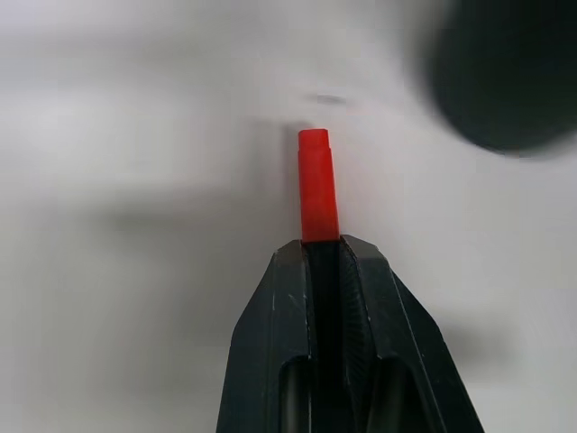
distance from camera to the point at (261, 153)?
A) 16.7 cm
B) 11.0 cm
B) 11.0 cm

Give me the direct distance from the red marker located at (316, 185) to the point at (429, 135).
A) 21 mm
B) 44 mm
B) 44 mm

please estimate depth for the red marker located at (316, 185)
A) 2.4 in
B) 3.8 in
B) 3.8 in

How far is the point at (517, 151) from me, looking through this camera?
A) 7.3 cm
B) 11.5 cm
B) 11.5 cm

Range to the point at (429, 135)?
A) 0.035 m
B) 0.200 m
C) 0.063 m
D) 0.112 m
D) 0.112 m

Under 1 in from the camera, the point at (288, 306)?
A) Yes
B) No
B) No

